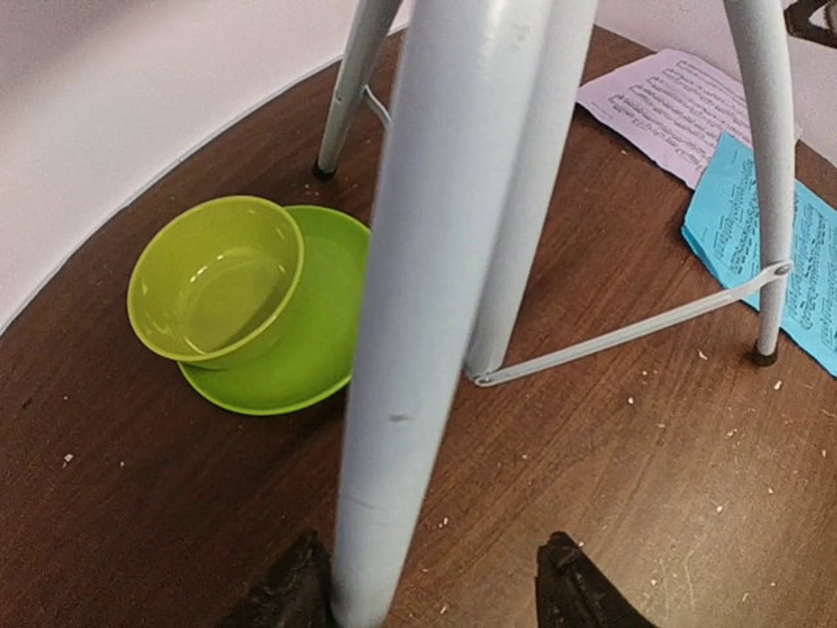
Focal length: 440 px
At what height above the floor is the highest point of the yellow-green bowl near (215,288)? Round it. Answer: 2 in
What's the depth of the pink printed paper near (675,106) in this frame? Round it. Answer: 15 in
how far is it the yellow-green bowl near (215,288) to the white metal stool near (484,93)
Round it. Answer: 11 in
